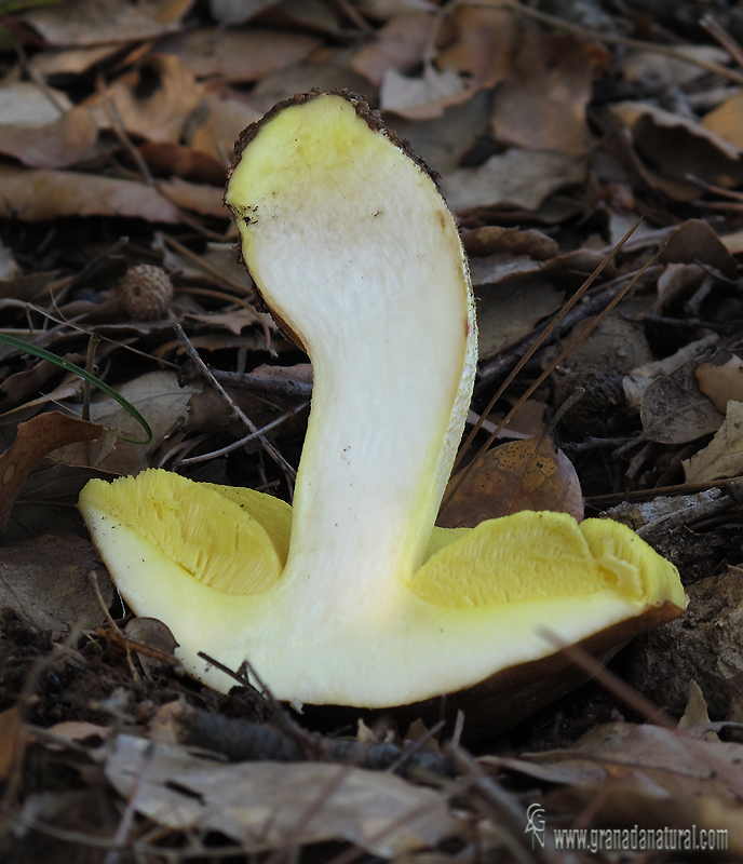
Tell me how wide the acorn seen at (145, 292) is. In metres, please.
0.013 metres.
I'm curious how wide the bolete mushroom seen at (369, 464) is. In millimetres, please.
102 millimetres.
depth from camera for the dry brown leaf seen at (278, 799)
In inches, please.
6.2 inches.
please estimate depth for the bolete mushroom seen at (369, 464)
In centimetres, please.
20.0 centimetres.
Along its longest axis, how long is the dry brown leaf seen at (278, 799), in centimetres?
4.7 centimetres.
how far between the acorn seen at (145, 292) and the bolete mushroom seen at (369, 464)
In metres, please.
0.093 metres.
